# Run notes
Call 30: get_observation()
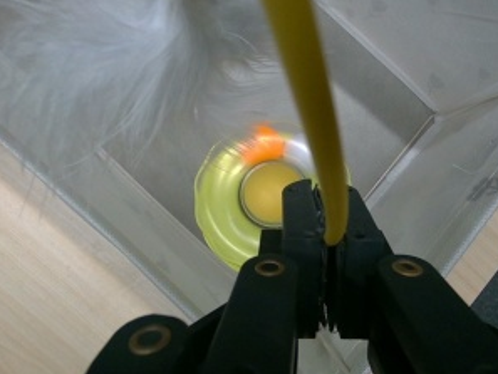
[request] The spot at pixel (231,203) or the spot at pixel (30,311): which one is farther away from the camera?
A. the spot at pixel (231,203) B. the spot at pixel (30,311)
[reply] B. the spot at pixel (30,311)
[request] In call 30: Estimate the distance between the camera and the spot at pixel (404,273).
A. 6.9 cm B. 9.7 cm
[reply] A. 6.9 cm
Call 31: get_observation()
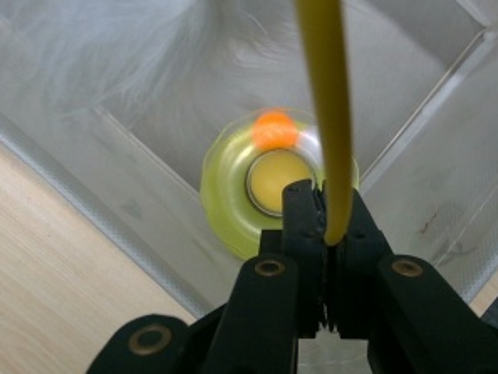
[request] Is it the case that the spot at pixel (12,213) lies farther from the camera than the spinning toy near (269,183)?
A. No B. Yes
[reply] B. Yes
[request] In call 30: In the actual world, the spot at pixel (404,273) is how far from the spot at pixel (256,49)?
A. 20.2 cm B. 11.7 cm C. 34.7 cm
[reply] C. 34.7 cm
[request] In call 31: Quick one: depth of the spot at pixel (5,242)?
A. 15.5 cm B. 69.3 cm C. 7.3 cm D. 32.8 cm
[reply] D. 32.8 cm
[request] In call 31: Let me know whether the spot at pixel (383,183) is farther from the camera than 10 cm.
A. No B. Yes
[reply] B. Yes
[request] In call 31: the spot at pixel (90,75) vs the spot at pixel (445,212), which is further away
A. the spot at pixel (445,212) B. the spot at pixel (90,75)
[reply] B. the spot at pixel (90,75)
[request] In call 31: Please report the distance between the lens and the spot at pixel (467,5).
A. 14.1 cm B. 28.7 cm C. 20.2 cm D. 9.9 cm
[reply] B. 28.7 cm
